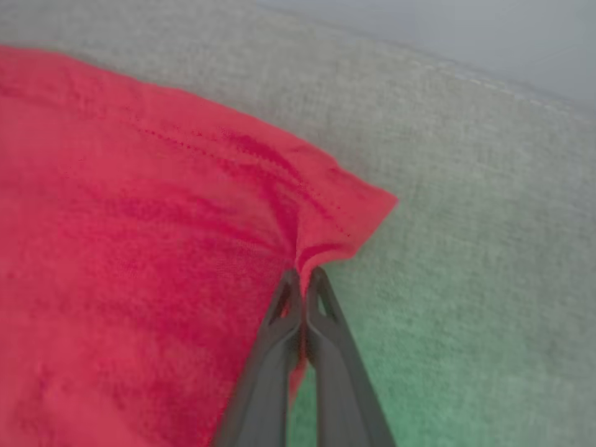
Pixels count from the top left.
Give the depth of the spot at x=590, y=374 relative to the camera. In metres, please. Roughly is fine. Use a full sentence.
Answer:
Measured from the camera, the spot at x=590, y=374 is 0.14 m away.
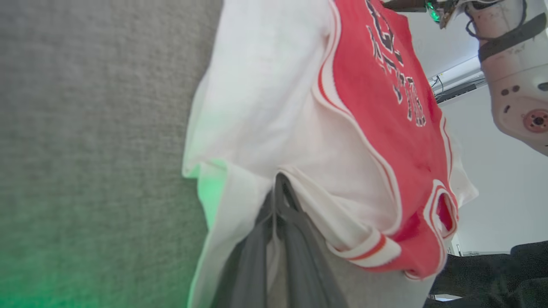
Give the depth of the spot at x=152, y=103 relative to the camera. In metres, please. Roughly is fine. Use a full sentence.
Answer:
Measured from the camera, the spot at x=152, y=103 is 0.07 m away.
